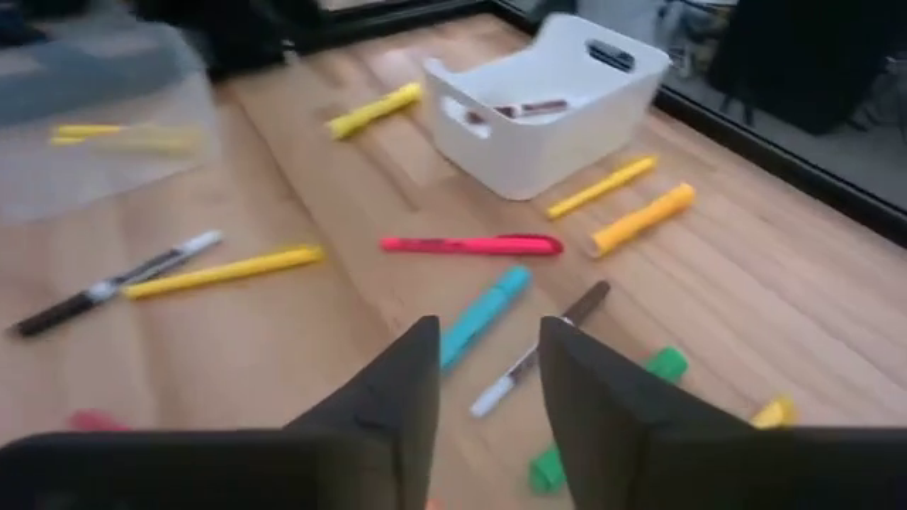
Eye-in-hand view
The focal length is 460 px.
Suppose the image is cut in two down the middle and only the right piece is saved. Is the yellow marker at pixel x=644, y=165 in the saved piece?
Yes
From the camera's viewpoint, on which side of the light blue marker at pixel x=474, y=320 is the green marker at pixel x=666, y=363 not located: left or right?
Left
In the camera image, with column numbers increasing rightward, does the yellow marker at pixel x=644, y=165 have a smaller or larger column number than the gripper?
Larger
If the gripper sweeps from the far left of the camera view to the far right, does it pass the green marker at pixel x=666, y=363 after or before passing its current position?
After
